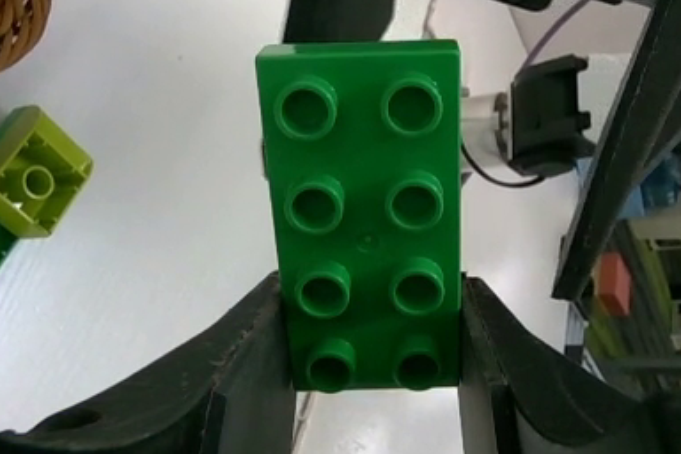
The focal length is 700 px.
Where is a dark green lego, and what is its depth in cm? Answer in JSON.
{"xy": [371, 211], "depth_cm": 11.3}
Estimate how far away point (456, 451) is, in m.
0.64
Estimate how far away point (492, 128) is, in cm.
58.0
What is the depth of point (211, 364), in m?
0.09
